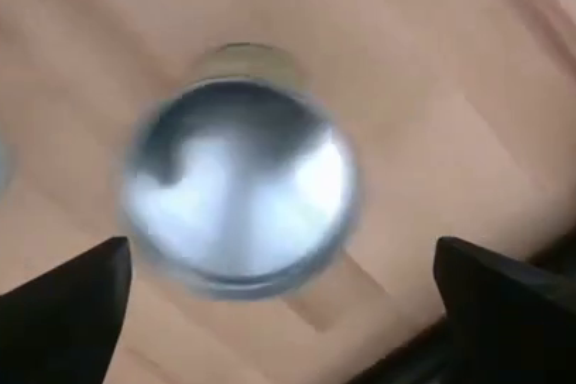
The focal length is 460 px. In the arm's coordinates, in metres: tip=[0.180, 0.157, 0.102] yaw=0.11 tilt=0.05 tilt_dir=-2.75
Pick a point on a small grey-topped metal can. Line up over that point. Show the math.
Small grey-topped metal can: pixel (242, 181)
Going straight down, the gripper lands at: (286, 206)
Gap right in the picture: about -0.013 m
Gap up in the picture: about 0.008 m
Picture right, in the arm's axes = (cos(yaw), sin(yaw)) = (cos(0.11), sin(0.11)) = (0.994, 0.110)
Picture up, in the arm's axes = (-sin(yaw), cos(yaw)) = (-0.110, 0.994)
Move = gap right * picture right + gap up * picture up = -0.013 * (0.994, 0.110) + 0.008 * (-0.110, 0.994) = (-0.014, 0.007) m
Goal = tip + move = (0.180, 0.157) + (-0.014, 0.007) = (0.166, 0.164) m
Distance to move = sqrt((-0.014)^2 + 0.007^2) = 0.016 m
Lined up before moving (within 0.02 m)? 0.016 < 0.02, so yes
